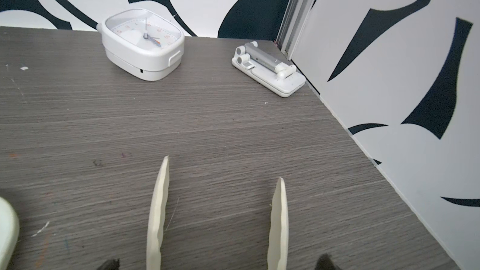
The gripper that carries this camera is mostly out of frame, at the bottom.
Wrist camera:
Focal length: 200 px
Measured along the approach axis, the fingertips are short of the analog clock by 217 mm.
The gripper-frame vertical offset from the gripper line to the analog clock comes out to 82 mm up.
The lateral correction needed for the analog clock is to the left.
